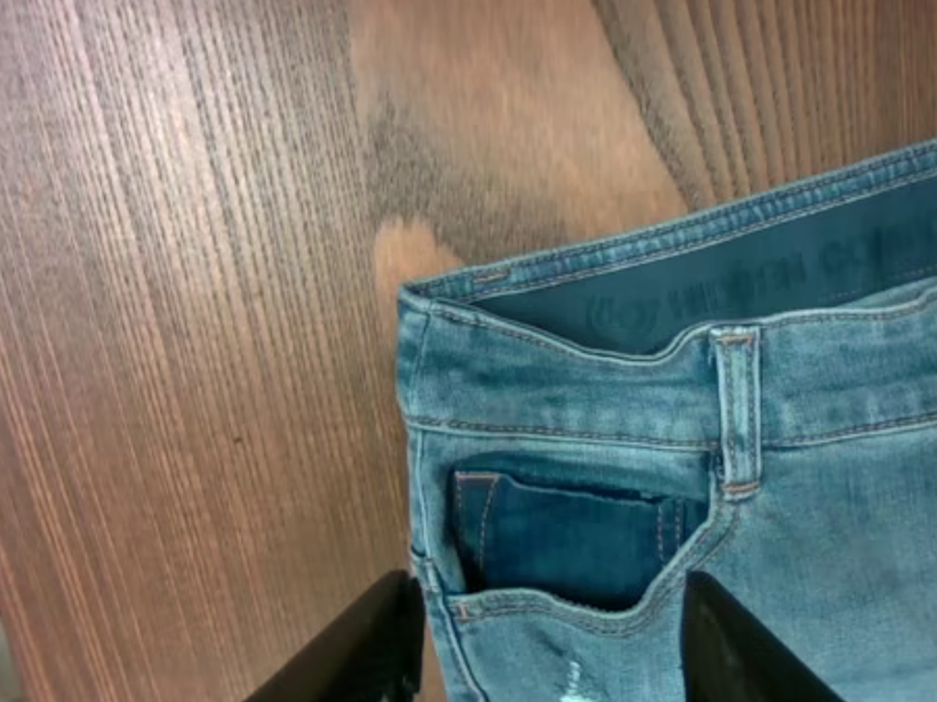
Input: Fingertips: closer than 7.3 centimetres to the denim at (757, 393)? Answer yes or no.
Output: no
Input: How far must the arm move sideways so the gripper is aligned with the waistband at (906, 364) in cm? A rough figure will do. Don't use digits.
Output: right ten centimetres
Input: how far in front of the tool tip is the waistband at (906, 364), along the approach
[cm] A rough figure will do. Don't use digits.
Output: eleven centimetres
